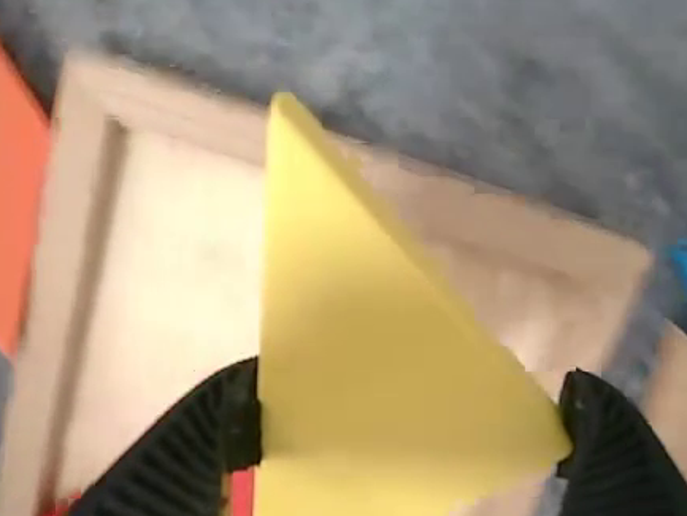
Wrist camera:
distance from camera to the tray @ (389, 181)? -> Around 14.4 cm
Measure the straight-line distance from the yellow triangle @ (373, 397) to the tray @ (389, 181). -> Around 5.1 cm
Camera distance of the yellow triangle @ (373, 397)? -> Around 10.9 cm
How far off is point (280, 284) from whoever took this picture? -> Around 10.5 cm
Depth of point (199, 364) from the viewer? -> Around 16.6 cm
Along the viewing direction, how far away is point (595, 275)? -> Around 14.7 cm
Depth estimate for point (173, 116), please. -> Around 14.3 cm
